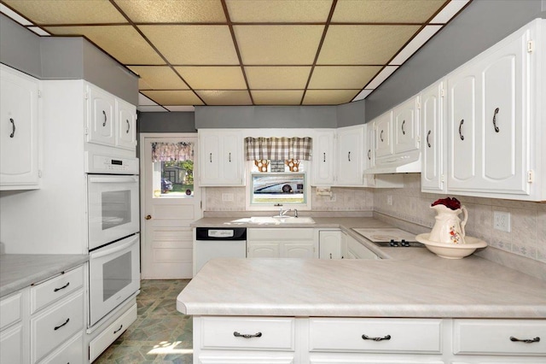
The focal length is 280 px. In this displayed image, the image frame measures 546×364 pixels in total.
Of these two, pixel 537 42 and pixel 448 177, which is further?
pixel 448 177

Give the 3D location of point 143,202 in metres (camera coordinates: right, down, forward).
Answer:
(-1.90, 0.31, 4.17)

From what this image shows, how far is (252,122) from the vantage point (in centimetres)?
382

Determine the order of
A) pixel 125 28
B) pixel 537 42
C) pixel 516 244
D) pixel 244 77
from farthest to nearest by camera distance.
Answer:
1. pixel 244 77
2. pixel 125 28
3. pixel 516 244
4. pixel 537 42

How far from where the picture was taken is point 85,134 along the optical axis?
2.01 meters

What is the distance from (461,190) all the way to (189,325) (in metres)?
2.73

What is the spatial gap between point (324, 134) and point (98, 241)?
282cm

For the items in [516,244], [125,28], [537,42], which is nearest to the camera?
[537,42]

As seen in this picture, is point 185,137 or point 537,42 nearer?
point 537,42

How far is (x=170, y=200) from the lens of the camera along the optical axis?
4188 millimetres

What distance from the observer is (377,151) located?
3.02m

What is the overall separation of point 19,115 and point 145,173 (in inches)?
93.8

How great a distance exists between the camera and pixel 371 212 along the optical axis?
397 cm

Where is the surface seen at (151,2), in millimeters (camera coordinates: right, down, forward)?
(-682, -1003, 1592)

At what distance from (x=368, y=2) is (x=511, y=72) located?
0.80 m

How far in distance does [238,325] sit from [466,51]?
6.24ft

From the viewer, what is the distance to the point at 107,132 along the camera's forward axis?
2.26 m

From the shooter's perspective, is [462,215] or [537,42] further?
[462,215]

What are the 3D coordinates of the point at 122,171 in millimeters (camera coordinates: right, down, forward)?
(-1283, -91, 2418)

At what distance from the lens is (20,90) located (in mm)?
1828

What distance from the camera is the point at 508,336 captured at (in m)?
1.18

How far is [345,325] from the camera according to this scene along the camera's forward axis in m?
1.23

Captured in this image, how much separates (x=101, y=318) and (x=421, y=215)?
2843 millimetres
